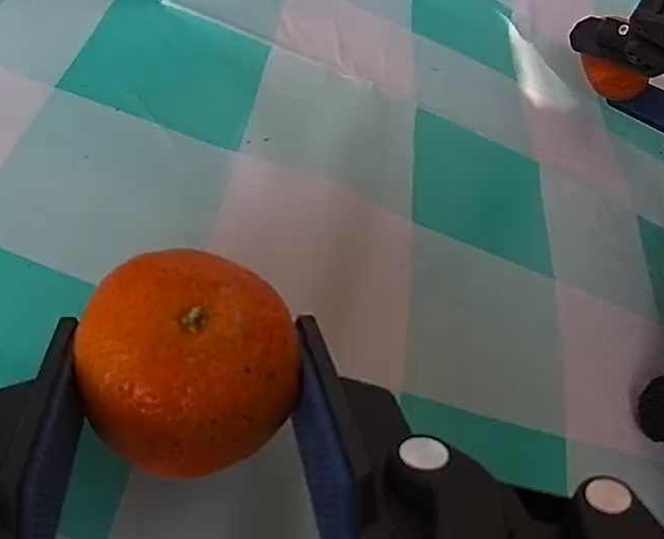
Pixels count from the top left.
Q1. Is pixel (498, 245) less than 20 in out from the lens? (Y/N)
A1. Y

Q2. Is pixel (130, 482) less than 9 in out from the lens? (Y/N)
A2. Y

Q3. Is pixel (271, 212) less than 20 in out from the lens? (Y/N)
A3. Y

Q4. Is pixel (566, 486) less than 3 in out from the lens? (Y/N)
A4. N

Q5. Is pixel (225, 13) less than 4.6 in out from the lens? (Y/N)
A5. N

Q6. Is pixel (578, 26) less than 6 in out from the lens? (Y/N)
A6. N

